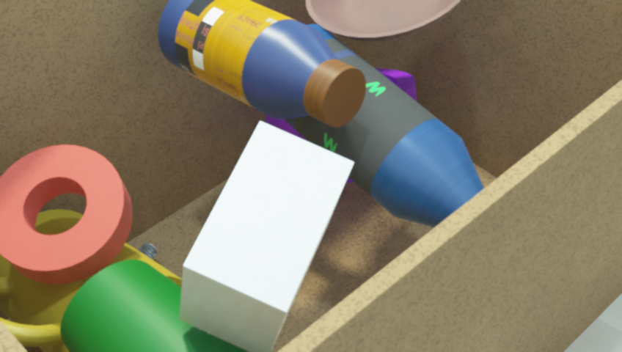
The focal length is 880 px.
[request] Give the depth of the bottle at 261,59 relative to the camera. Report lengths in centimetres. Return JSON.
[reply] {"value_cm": 42}
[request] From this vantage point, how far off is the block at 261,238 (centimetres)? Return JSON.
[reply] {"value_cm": 32}
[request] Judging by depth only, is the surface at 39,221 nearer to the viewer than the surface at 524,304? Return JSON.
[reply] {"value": false}
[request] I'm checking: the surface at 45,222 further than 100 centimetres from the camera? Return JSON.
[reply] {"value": false}
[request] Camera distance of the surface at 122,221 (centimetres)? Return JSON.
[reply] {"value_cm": 44}
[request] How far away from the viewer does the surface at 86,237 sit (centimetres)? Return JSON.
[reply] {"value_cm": 43}
